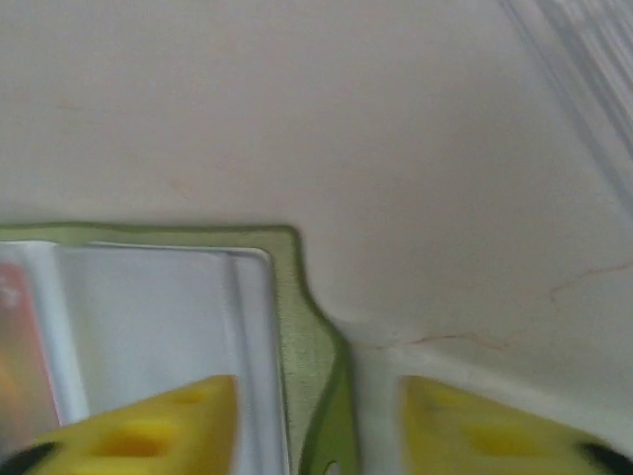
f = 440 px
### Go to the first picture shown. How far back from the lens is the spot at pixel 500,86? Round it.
about 9 cm

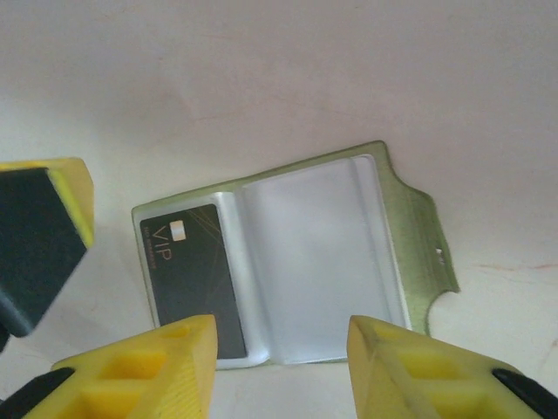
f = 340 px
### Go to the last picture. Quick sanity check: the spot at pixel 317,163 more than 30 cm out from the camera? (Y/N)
N

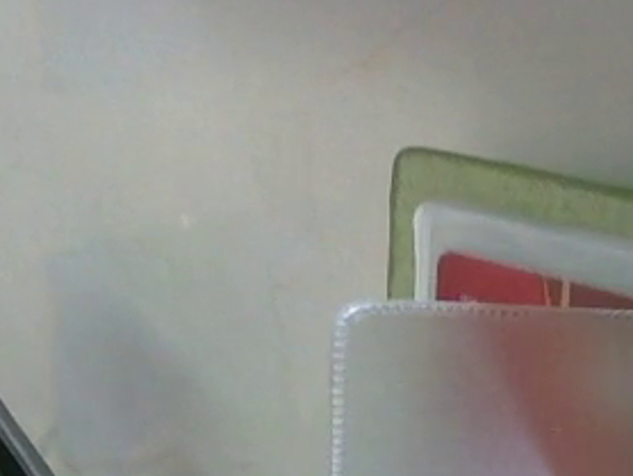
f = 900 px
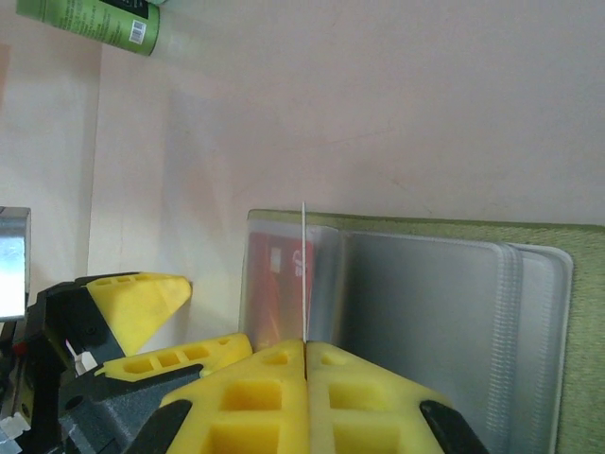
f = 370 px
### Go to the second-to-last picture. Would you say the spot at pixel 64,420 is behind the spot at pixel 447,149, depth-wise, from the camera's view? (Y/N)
Y

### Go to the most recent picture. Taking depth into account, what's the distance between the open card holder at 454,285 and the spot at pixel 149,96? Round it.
about 35 cm

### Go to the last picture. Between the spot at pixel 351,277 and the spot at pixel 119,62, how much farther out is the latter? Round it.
about 34 cm

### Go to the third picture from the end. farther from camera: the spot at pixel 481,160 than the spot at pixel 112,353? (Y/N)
Y

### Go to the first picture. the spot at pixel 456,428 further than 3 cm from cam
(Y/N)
Y

